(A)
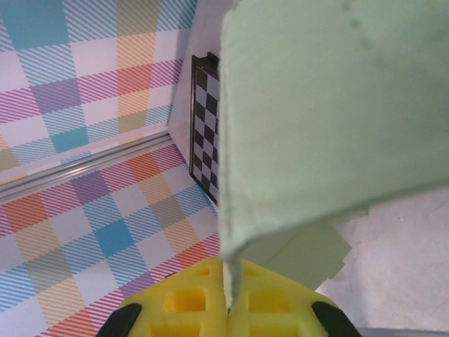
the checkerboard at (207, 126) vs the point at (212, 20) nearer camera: The point at (212, 20).
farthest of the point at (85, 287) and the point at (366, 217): The point at (85, 287).
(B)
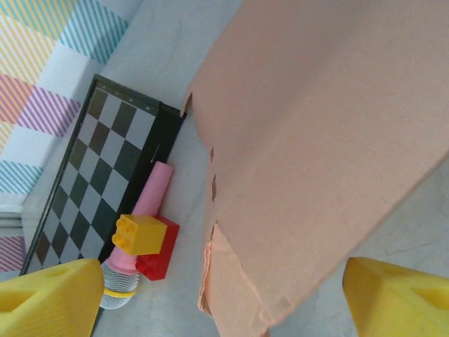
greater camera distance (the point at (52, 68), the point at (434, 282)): The point at (52, 68).
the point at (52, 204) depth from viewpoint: 42.5 centimetres.
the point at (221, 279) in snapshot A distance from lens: 7.6 centimetres.
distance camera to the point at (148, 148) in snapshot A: 95.4 centimetres.
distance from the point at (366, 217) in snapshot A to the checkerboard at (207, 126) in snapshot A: 37.3 centimetres.
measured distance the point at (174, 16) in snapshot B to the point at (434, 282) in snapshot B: 41.8 centimetres.
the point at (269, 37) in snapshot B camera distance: 26.5 centimetres.
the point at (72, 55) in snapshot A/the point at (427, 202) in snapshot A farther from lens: The point at (72, 55) in snapshot A.
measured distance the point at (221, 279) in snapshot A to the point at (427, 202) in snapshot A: 37.0 centimetres.
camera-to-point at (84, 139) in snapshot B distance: 39.7 centimetres.
